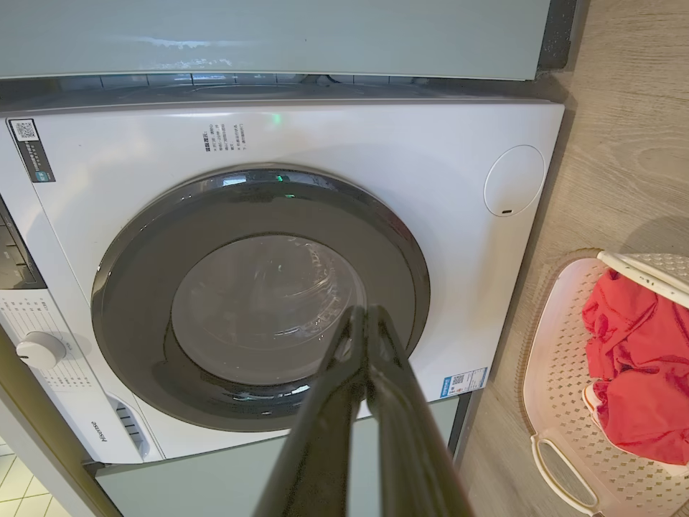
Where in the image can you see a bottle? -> no bottle visible
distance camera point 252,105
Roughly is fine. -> ~42 centimetres
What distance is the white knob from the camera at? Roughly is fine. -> ~49 centimetres
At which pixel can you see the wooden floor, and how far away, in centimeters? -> 679,108, 37 centimetres
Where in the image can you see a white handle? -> 561,466
